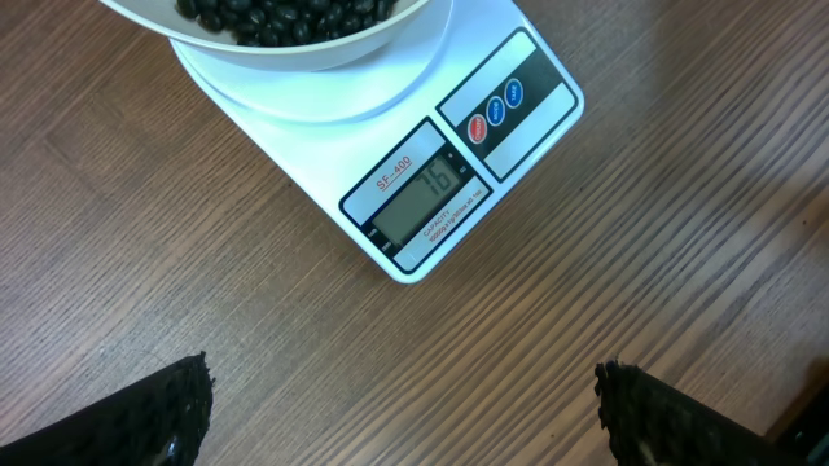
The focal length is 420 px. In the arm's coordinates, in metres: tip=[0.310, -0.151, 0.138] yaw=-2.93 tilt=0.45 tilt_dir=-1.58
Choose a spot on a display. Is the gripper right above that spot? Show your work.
Display: at (435, 181)
Where the gripper would land: (386, 287)
Error right in the image ≈ 0.025 m
Error up in the image ≈ 0.060 m
Image right, in the arm's axes = (cos(yaw), sin(yaw)) = (cos(-2.93), sin(-2.93)) = (-0.978, -0.210)
Image up, in the arm's axes = (-sin(yaw), cos(yaw)) = (0.210, -0.978)
Move = error right * image right + error up * image up = 0.025 * (-0.978, -0.210) + 0.060 * (0.210, -0.978) = (-0.012, -0.064) m
New position = tip + move = (0.310, -0.151) + (-0.012, -0.064) = (0.298, -0.215) m
Length of the move = sqrt((-0.012)^2 + (-0.064)^2) = 0.065 m
Lined up (within 0.02 m)? 0.065 >= 0.02, so no
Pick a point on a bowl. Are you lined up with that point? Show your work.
Bowl: at (343, 53)
Where the gripper would land: (386, 287)
Error right in the image ≈ -0.020 m
Error up in the image ≈ 0.096 m
Image right, in the arm's axes = (cos(yaw), sin(yaw)) = (cos(-2.93), sin(-2.93)) = (-0.978, -0.210)
Image up, in the arm's axes = (-sin(yaw), cos(yaw)) = (0.210, -0.978)
Move = error right * image right + error up * image up = -0.020 * (-0.978, -0.210) + 0.096 * (0.210, -0.978) = (0.040, -0.090) m
New position = tip + move = (0.310, -0.151) + (0.040, -0.090) = (0.350, -0.241) m
Length of the move = sqrt(0.040^2 + (-0.090)^2) = 0.098 m
Lined up (within 0.02 m)? 0.098 >= 0.02, so no
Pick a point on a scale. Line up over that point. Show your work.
Scale: at (407, 133)
Where the gripper would land: (386, 287)
Error right in the image ≈ 0.009 m
Error up in the image ≈ 0.084 m
Image right, in the arm's axes = (cos(yaw), sin(yaw)) = (cos(-2.93), sin(-2.93)) = (-0.978, -0.210)
Image up, in the arm's axes = (-sin(yaw), cos(yaw)) = (0.210, -0.978)
Move = error right * image right + error up * image up = 0.009 * (-0.978, -0.210) + 0.084 * (0.210, -0.978) = (0.009, -0.084) m
New position = tip + move = (0.310, -0.151) + (0.009, -0.084) = (0.319, -0.235) m
Length of the move = sqrt(0.009^2 + (-0.084)^2) = 0.084 m
Lined up before moving (within 0.02 m)? 0.084 >= 0.02, so no
